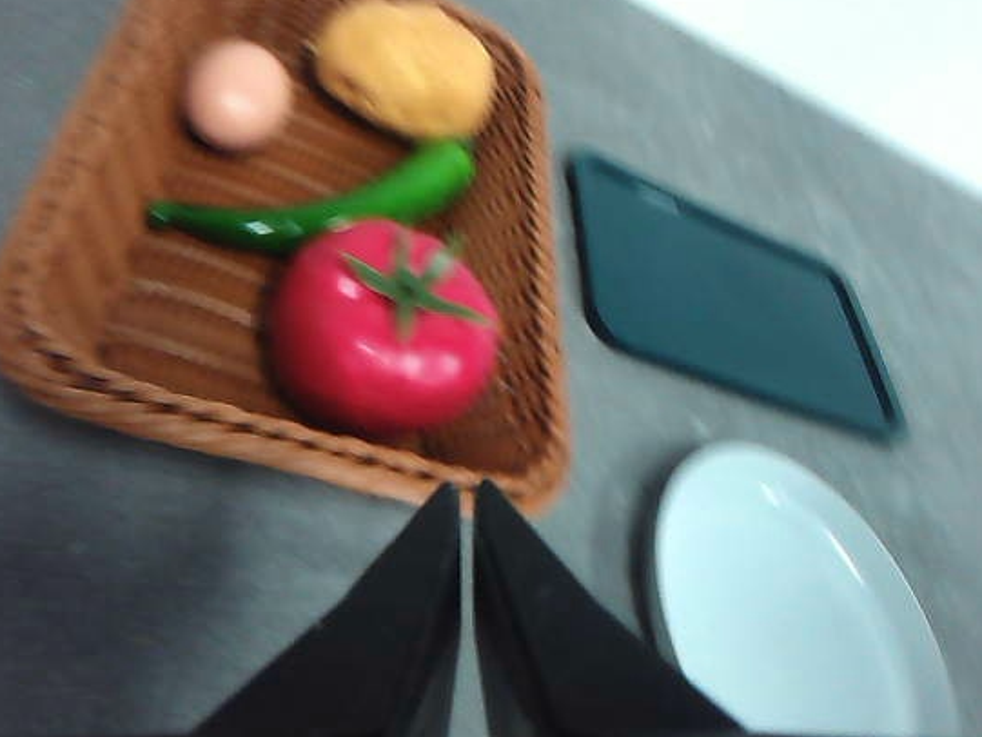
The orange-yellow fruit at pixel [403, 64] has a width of six centimetres.
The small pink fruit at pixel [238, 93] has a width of four centimetres.
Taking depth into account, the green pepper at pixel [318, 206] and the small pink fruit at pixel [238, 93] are six centimetres apart.
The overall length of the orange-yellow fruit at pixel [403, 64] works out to nine centimetres.
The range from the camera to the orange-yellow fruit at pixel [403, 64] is thirty-nine centimetres.
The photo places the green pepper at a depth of thirty-five centimetres.
